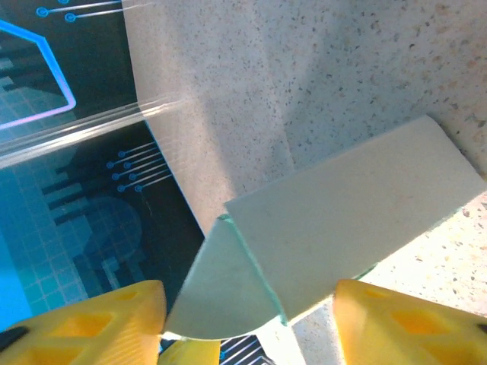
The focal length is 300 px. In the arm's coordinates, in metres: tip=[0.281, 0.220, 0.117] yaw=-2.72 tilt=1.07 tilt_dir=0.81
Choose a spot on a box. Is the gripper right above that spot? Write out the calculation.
Box: at (358, 214)
Going straight down, the gripper lands at: (257, 291)
Offset right in the picture ≈ -0.004 m
Offset up in the picture ≈ 0.006 m
Picture right, in the arm's axes = (cos(yaw), sin(yaw)) = (cos(-2.72), sin(-2.72)) = (-0.912, -0.409)
Picture up, in the arm's axes = (-sin(yaw), cos(yaw)) = (0.409, -0.912)
Move = offset right * picture right + offset up * picture up = -0.004 * (-0.912, -0.409) + 0.006 * (0.409, -0.912) = (0.006, -0.004) m
Target = tip + move = (0.281, 0.220) + (0.006, -0.004) = (0.287, 0.216) m
Distance to move = sqrt(0.006^2 + (-0.004)^2) = 0.007 m
Lined up (within 0.02 m)? 0.007 < 0.02, so yes
